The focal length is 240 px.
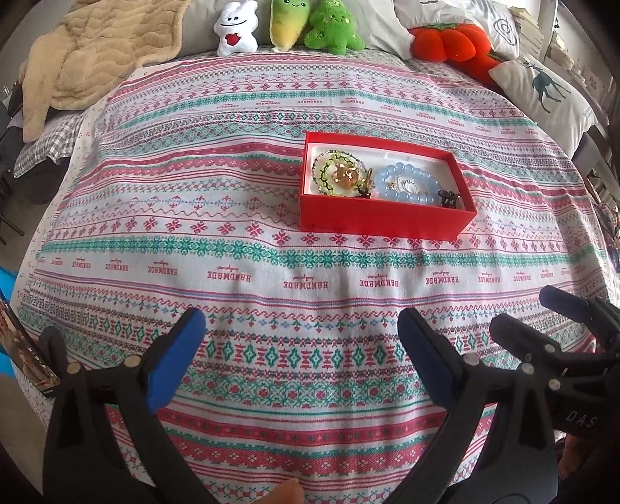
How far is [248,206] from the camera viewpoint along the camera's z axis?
0.783ft

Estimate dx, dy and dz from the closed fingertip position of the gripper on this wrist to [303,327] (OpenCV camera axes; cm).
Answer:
(0.4, 3.4, 6.1)

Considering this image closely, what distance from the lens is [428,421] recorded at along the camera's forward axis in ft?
0.452

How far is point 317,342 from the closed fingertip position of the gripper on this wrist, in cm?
7.3

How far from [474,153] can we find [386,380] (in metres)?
0.387

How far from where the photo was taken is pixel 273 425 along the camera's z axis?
0.142 metres

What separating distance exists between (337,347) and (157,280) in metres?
0.180

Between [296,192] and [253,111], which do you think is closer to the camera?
[296,192]

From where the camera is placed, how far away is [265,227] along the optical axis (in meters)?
0.233

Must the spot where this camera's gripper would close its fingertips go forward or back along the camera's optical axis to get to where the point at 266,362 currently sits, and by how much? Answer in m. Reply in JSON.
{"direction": "forward", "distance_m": 0.043}

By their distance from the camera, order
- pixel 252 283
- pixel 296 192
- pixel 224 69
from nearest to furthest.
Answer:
pixel 252 283 < pixel 296 192 < pixel 224 69

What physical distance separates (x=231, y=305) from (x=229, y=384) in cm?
6.8

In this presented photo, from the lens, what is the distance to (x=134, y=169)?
0.270 meters

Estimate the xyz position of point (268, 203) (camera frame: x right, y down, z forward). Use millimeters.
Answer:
(-32, -42, 244)

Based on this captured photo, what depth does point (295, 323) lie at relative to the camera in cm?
19.1

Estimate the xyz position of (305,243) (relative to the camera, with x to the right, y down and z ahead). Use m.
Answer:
(0.006, -0.001, 0.231)

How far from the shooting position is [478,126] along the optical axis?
1.101ft

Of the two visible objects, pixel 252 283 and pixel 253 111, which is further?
pixel 253 111

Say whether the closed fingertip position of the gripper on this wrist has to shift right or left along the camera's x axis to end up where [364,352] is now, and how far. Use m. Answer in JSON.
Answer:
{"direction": "right", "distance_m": 0.054}

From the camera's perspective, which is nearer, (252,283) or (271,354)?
(271,354)

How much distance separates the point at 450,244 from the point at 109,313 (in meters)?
0.378

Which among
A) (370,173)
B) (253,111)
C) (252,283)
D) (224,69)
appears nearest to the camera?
(252,283)

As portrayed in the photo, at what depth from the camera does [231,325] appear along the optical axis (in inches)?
7.33

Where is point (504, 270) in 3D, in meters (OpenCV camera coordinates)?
(0.247, 0.031, 0.208)

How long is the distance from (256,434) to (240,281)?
13.1 cm

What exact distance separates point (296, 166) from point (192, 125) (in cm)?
17.6

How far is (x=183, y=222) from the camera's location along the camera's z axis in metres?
0.223
